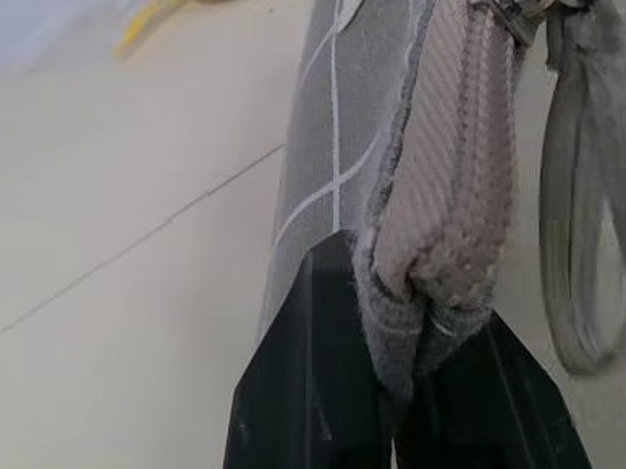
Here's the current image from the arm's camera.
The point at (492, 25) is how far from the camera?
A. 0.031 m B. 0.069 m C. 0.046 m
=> B
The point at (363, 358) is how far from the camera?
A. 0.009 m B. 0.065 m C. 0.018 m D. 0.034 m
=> B
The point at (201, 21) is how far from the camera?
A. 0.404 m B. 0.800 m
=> A
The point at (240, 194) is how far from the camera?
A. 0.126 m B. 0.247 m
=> B
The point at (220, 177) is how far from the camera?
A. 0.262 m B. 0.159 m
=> A
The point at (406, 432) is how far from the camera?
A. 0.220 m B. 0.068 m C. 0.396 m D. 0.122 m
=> B
